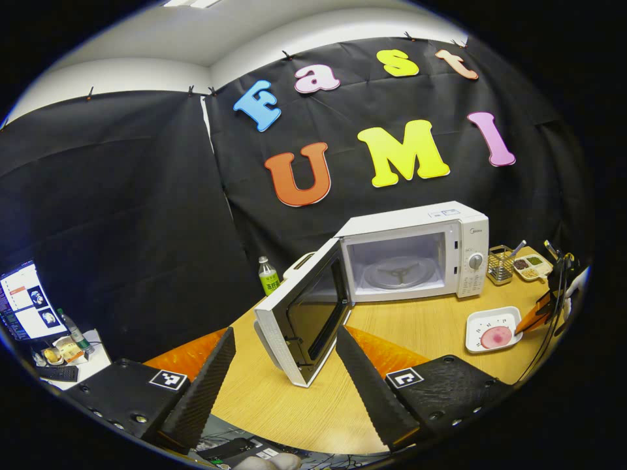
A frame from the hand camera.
1. i need the depth for point (442, 296)
49.6 centimetres
2. Check which of point (204, 315) and point (377, 356) is farther from the camera.
point (204, 315)
3. Now find how far point (286, 259) is from point (442, 296).
71.0 centimetres
4. Tell me the distance between point (377, 356) and point (192, 134).
117.3 centimetres
